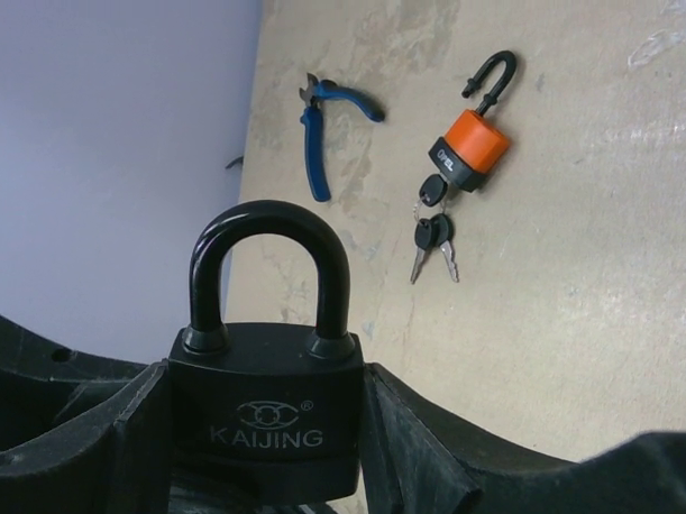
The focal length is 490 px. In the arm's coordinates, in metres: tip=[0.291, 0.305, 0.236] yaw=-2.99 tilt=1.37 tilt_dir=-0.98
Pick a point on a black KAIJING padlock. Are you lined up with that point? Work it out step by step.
Black KAIJING padlock: at (264, 415)
Where the gripper would land if lowered straight down: (662, 380)
Gap right in the picture: about 0.018 m, after correcting for the viewing angle (in raw pixels, the point is left of the landing spot)
Gap up in the picture: about -0.016 m
Picture right, in the arm's axes = (cos(yaw), sin(yaw)) = (cos(-2.99), sin(-2.99)) = (-0.989, -0.151)
Picture up, in the arm's axes = (-sin(yaw), cos(yaw)) = (0.151, -0.989)
Move = gap right * picture right + gap up * picture up = 0.018 * (-0.989, -0.151) + (-0.016) * (0.151, -0.989) = (-0.020, 0.013) m
New position = tip + move = (0.291, 0.305) + (-0.020, 0.013) = (0.271, 0.318) m
Length of the move = sqrt((-0.020)^2 + 0.013^2) = 0.024 m
Lined up (within 0.02 m)? 0.024 >= 0.02, so no
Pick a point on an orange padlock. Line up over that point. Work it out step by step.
Orange padlock: at (467, 150)
Where the gripper would land if lowered straight down: (662, 380)
Gap right in the picture: about -0.074 m
Gap up in the picture: about 0.158 m
Picture right, in the arm's axes = (cos(yaw), sin(yaw)) = (cos(-2.99), sin(-2.99)) = (-0.989, -0.151)
Picture up, in the arm's axes = (-sin(yaw), cos(yaw)) = (0.151, -0.989)
Move = gap right * picture right + gap up * picture up = -0.074 * (-0.989, -0.151) + 0.158 * (0.151, -0.989) = (0.097, -0.145) m
New position = tip + move = (0.291, 0.305) + (0.097, -0.145) = (0.388, 0.160) m
Length of the move = sqrt(0.097^2 + (-0.145)^2) = 0.174 m
Lined up already (within 0.02 m)? 0.174 >= 0.02, so no
